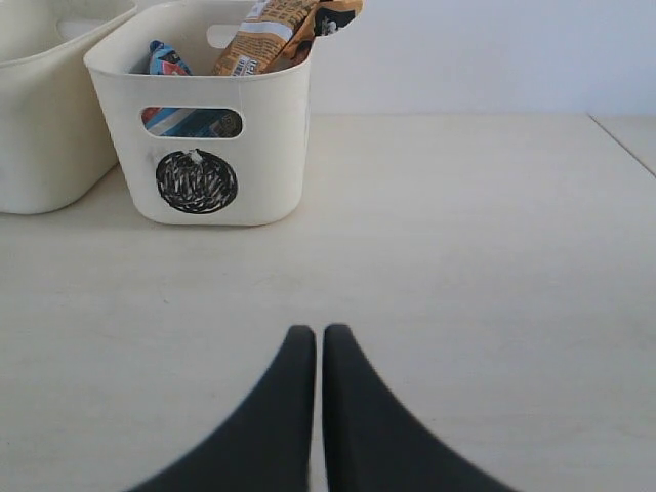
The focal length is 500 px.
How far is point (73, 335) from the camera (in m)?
0.354
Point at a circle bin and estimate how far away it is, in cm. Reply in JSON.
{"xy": [242, 179], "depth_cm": 42.5}
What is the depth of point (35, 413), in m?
0.304
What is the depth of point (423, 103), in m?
0.665
